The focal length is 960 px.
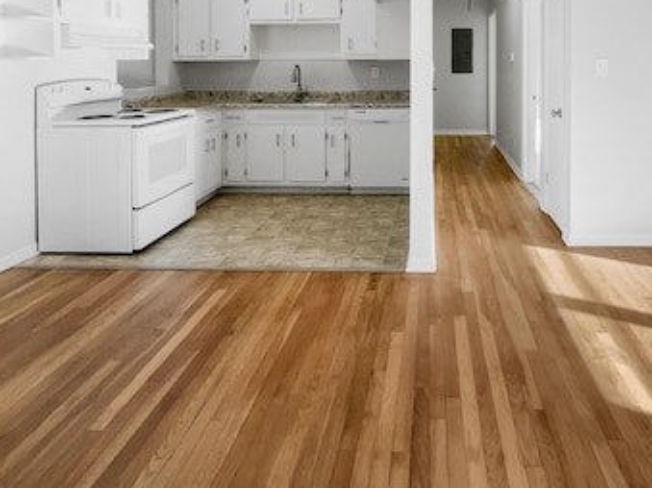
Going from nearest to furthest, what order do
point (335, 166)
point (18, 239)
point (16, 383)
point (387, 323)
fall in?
point (16, 383) < point (387, 323) < point (18, 239) < point (335, 166)

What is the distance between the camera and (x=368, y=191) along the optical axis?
31.0ft

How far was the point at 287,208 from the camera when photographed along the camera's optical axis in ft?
28.4

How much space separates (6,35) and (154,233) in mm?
1641

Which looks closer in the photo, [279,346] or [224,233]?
[279,346]

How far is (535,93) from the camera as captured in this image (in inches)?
367

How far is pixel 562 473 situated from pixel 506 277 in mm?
2841

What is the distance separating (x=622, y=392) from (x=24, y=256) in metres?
4.19

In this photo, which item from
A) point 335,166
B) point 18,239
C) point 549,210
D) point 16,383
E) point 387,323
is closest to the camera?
point 16,383

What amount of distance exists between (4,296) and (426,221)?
2.40 meters

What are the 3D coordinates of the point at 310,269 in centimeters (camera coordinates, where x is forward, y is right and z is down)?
(591, -9, 16)

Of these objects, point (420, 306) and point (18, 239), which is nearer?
point (420, 306)

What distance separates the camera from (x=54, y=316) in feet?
16.1

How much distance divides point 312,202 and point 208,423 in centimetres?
575

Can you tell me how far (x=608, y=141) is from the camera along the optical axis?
20.9ft

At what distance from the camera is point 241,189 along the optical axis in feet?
31.7

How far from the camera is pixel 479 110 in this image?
15.7 metres

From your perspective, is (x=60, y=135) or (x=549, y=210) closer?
(x=60, y=135)

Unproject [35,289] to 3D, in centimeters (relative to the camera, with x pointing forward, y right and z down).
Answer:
(554, -160, 25)

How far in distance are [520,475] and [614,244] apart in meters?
3.95

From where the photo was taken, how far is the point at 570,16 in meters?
6.30

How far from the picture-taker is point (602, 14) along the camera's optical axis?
6.27 metres

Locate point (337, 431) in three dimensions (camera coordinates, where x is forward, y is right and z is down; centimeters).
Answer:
(323, 4, 63)
